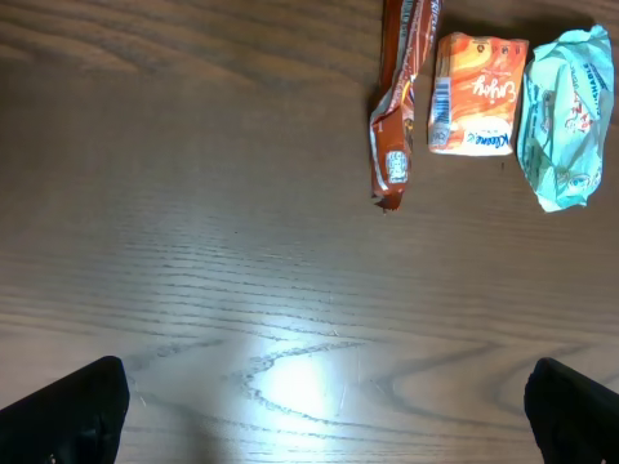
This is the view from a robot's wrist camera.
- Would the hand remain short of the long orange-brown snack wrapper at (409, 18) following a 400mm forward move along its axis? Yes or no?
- No
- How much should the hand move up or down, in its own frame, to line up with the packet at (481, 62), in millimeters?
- 54mm up
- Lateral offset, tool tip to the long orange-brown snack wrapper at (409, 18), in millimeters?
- 49mm right
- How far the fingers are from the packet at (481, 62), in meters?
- 0.234m
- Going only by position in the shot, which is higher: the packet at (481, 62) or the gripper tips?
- The packet at (481, 62)
